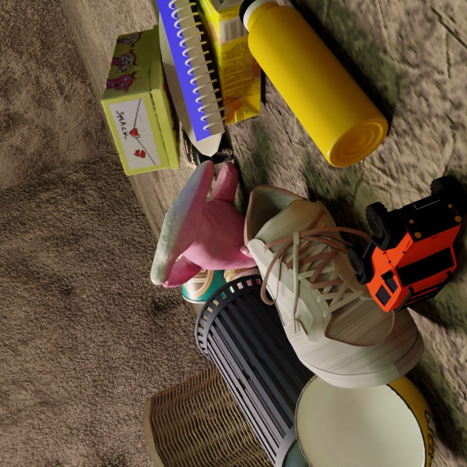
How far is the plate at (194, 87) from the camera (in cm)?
69.2
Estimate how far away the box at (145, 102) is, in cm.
82.8
